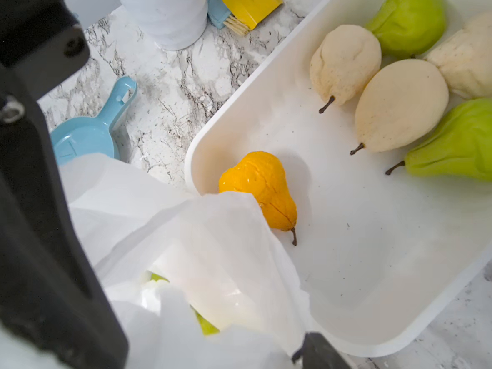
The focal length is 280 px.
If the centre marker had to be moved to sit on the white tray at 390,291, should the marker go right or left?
Right.

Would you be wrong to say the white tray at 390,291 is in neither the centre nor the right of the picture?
Yes.

